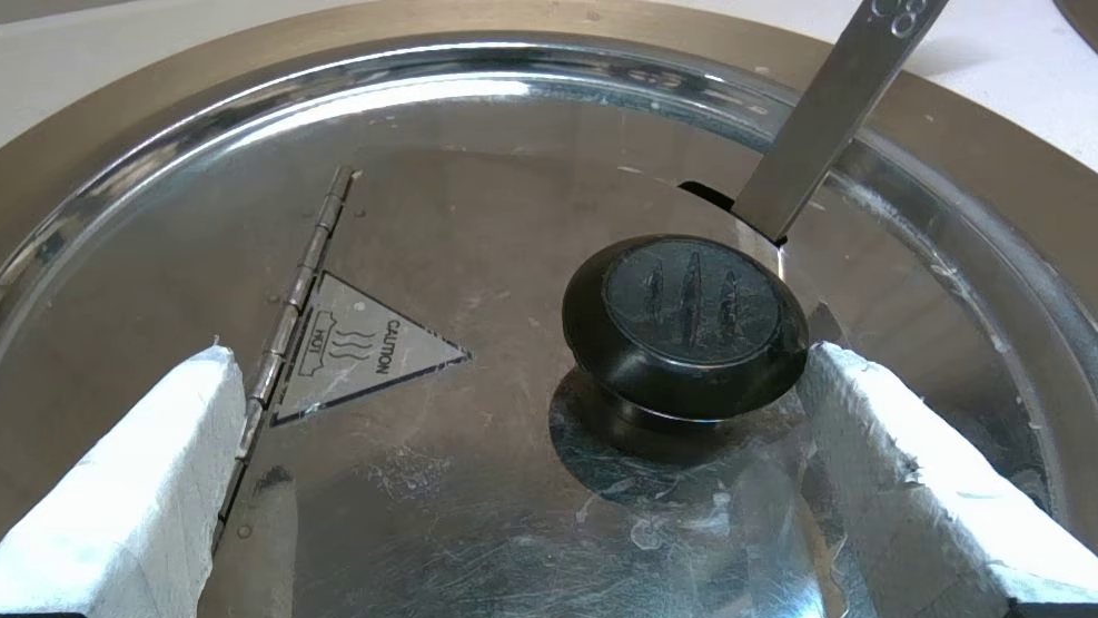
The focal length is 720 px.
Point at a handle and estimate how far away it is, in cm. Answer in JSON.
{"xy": [826, 111], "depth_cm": 16.3}
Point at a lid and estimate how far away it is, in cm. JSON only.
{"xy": [457, 558], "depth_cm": 12.8}
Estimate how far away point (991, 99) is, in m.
0.207
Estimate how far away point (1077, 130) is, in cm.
19.7
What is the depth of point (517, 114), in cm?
20.3
